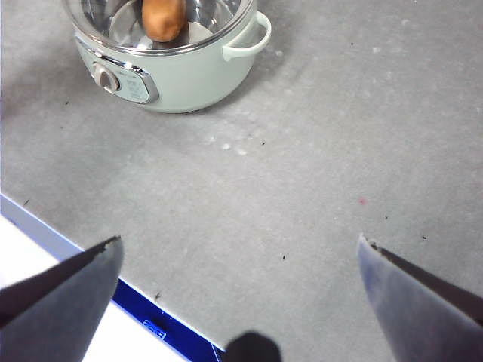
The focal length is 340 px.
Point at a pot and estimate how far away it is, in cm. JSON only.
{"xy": [189, 76], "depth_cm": 42.2}
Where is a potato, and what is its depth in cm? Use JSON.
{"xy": [164, 19], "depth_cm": 44.2}
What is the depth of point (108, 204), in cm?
45.7
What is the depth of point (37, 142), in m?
0.49
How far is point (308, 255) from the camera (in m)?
0.44
